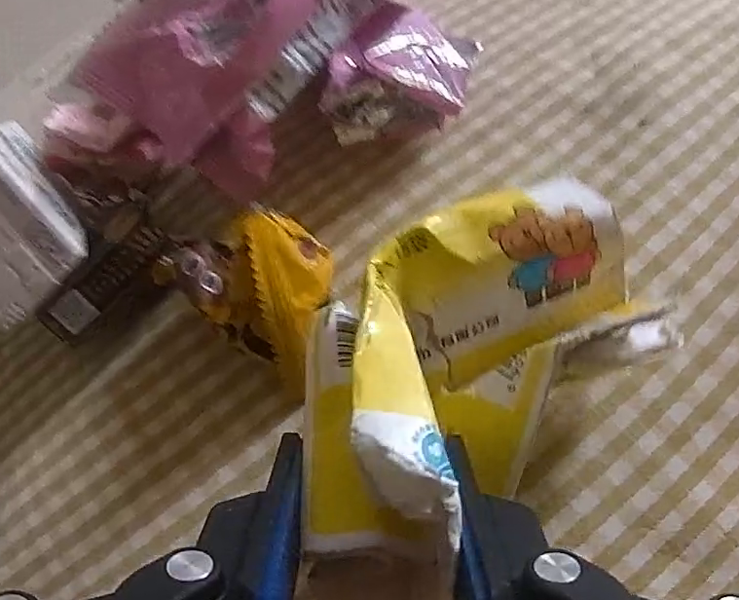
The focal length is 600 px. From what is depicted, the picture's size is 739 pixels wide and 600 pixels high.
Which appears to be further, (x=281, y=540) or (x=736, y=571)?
(x=736, y=571)

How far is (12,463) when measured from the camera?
193 millimetres

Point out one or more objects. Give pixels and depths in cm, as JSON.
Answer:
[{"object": "yellow snack wrapper", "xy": [395, 372], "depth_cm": 10.5}, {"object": "yellow-black wrapper", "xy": [269, 275], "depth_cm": 15.6}]

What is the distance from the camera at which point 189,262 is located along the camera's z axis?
0.18 m

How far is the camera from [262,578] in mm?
77

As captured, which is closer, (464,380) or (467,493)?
(467,493)

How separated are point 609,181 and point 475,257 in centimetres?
9.1

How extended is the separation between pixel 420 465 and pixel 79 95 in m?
0.26

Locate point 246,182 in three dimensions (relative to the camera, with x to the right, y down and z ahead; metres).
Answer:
(-0.043, -0.041, 0.206)

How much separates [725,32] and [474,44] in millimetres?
117

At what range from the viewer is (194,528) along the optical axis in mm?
164

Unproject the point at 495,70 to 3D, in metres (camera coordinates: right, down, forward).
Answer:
(0.051, -0.094, 0.229)

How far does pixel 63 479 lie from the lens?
0.603 feet

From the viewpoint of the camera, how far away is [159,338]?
0.667ft

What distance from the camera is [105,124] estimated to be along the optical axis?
0.21 m

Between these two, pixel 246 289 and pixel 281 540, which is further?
pixel 246 289

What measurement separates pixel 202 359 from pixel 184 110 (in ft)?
0.27

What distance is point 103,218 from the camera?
0.19m
